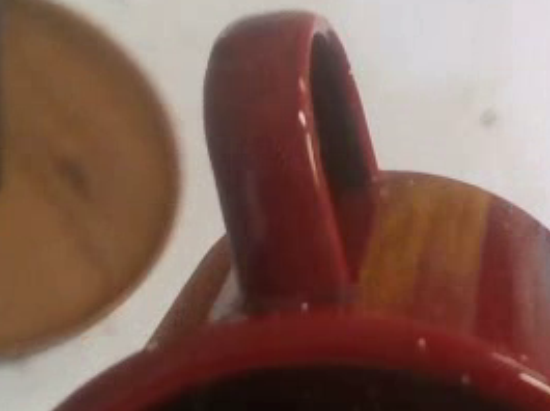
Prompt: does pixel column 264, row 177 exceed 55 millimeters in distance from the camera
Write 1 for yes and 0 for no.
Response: 1

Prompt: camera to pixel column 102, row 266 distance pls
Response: 455 millimeters

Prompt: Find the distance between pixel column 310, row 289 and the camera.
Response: 135 millimeters

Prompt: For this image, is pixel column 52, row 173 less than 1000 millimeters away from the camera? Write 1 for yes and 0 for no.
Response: 1

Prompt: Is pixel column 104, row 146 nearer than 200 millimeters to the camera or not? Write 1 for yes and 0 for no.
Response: 0

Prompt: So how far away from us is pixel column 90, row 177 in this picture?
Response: 467 millimeters

